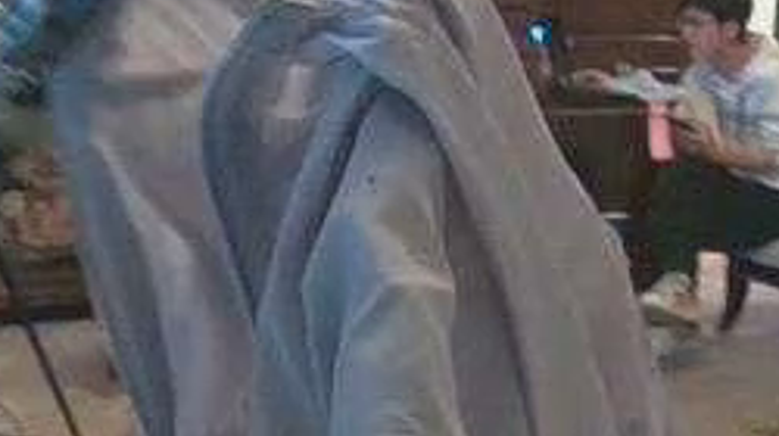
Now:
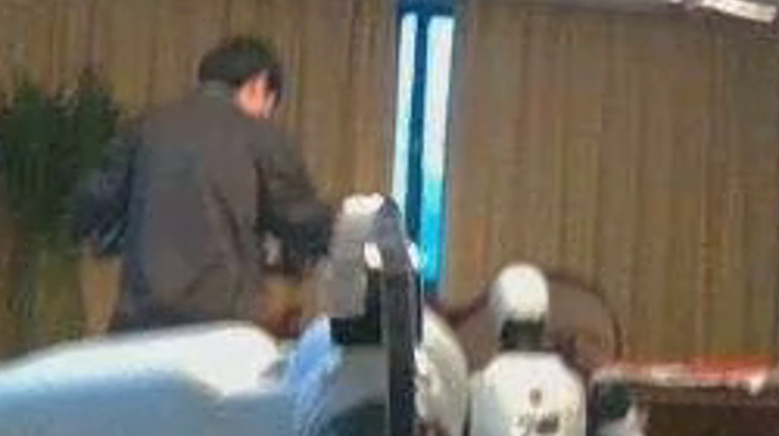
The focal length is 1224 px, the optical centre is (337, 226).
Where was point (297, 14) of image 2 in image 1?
out of view
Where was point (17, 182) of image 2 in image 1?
out of view
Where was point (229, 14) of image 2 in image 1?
out of view
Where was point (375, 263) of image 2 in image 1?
moved
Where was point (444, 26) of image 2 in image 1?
out of view
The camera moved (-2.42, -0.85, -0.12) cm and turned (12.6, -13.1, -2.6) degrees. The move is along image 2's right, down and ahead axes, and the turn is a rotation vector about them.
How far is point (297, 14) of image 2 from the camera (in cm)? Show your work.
In image 1: out of view, so can't triangulate
Depth ≈ 517.8 cm
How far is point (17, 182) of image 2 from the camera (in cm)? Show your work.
In image 1: out of view, so can't triangulate
Depth ≈ 457.7 cm
